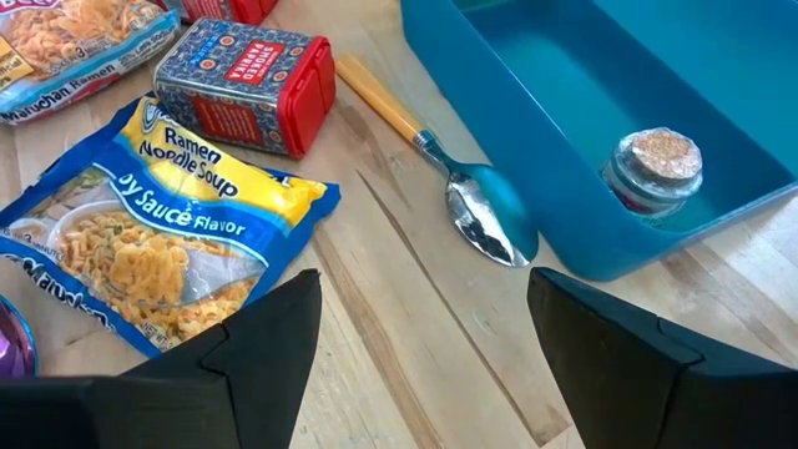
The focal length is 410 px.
Going left to right through the image, is the spice jar at pixel 655,168 the first of the spice jar at pixel 655,168 and the spoon at pixel 486,225 you would count? no
Would sliding the blue-and-yellow ramen packet at pixel 162,238 leftward in the image start closing the horizontal gap to the spoon at pixel 486,225? no
Which way should I slide the crop box to centre the blue-and-yellow ramen packet at pixel 162,238, left or right? left
If you push the red tin at pixel 249,81 toward the centre of the photo, on which side of it are you, right or left? left
